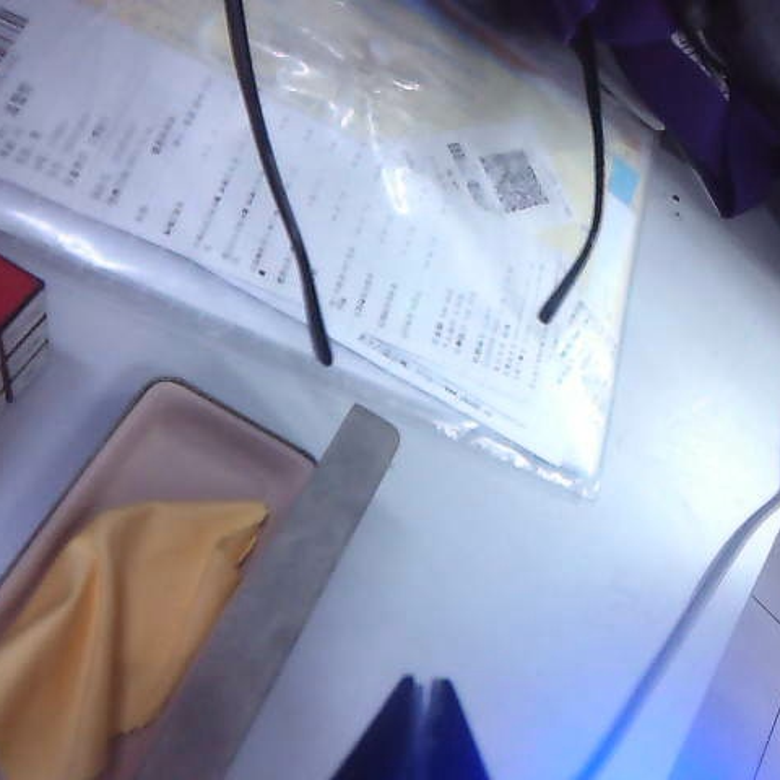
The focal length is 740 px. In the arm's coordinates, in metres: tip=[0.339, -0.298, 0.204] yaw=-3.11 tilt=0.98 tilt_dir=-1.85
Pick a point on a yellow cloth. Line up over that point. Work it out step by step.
Yellow cloth: pixel (112, 636)
Going straight down, the gripper lands at: (283, 696)
Error right in the image ≈ -0.041 m
Error up in the image ≈ 0.016 m
Image right, in the arm's axes = (cos(yaw), sin(yaw)) = (cos(-3.11), sin(-3.11)) = (-1.000, -0.032)
Image up, in the arm's axes = (-sin(yaw), cos(yaw)) = (0.032, -1.000)
Move = error right * image right + error up * image up = -0.041 * (-1.000, -0.032) + 0.016 * (0.032, -1.000) = (0.042, -0.015) m
Goal = tip + move = (0.339, -0.298) + (0.042, -0.015) = (0.381, -0.313) m
Length of the move = sqrt(0.042^2 + (-0.015)^2) = 0.045 m
Lined up already (within 0.02 m)? 0.045 >= 0.02, so no
